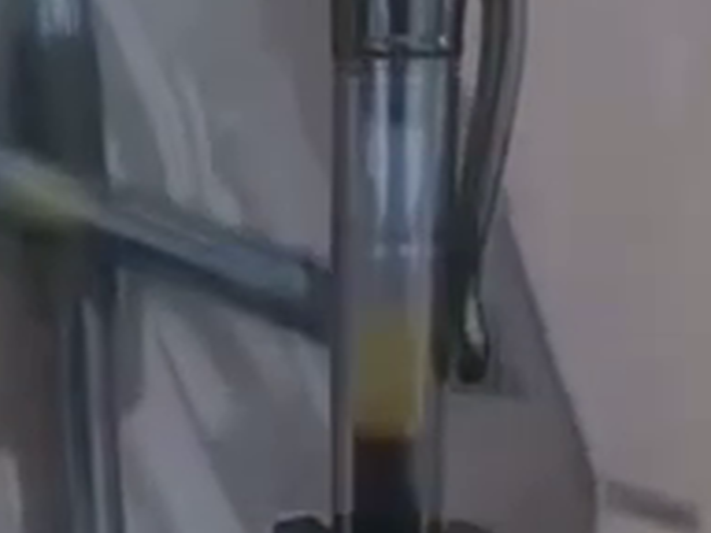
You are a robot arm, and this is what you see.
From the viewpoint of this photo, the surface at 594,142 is 0.208 m away.
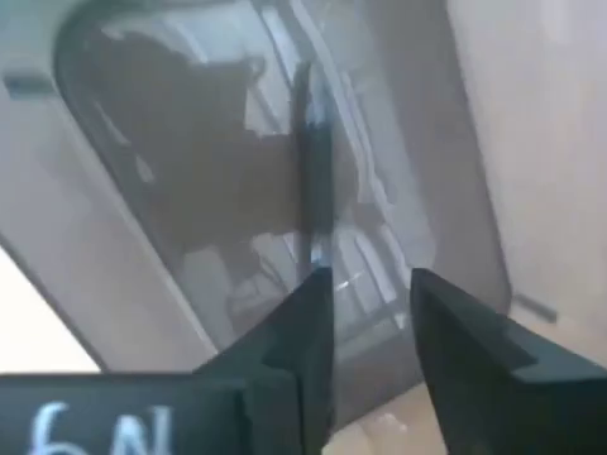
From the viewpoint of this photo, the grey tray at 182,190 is 0.131 m away.
